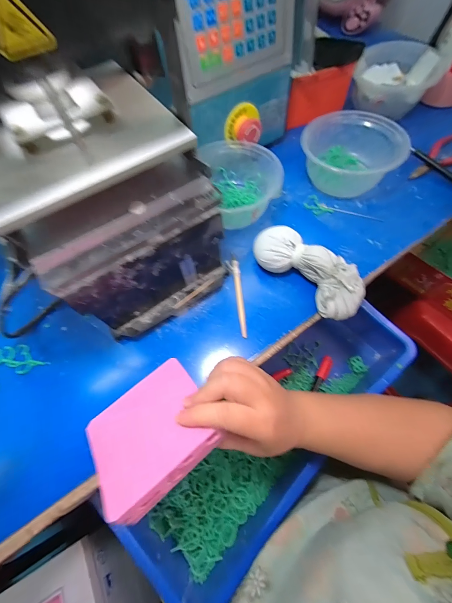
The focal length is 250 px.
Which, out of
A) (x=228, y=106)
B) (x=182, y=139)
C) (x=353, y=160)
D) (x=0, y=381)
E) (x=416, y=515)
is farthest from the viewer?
(x=353, y=160)

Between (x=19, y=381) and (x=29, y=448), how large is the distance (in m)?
0.073

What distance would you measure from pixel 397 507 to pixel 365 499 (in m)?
0.093

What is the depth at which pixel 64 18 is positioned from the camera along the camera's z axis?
10.4 centimetres

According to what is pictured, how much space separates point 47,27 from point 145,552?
43.5 cm

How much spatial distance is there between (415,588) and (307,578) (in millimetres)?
83

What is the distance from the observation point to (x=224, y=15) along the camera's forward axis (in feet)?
0.865

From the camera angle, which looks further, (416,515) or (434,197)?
(434,197)

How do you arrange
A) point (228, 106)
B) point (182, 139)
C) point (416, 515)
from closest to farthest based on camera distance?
1. point (182, 139)
2. point (416, 515)
3. point (228, 106)

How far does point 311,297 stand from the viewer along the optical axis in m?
0.293

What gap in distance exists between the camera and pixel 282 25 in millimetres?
300

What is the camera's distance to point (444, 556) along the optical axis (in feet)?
0.543

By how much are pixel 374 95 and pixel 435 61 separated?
0.325 ft

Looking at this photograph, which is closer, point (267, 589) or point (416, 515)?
point (416, 515)

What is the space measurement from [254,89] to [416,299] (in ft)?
1.824

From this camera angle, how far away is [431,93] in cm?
42.8

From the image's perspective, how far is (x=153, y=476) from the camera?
192 mm

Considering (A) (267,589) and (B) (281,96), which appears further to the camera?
(B) (281,96)

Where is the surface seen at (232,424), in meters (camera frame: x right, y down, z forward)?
(0.005, 0.097, 0.196)

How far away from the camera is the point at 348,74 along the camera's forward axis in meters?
0.403

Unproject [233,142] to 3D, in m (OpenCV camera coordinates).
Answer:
(0.011, -0.235, 0.367)

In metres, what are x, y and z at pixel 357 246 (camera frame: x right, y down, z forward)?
(0.177, -0.074, 0.335)

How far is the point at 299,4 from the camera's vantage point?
0.309 metres
